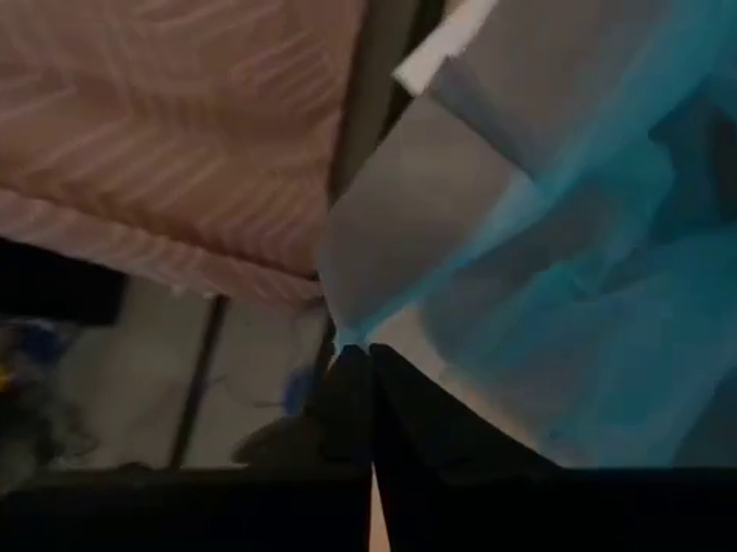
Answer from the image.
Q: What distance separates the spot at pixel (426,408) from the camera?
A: 3.0 inches.
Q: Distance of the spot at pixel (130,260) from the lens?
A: 35.1 inches.
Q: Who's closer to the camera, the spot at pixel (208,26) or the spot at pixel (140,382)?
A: The spot at pixel (208,26).
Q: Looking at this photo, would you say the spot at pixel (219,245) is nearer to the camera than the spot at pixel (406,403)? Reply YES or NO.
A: NO.
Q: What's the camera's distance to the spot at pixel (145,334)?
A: 68.9 inches.
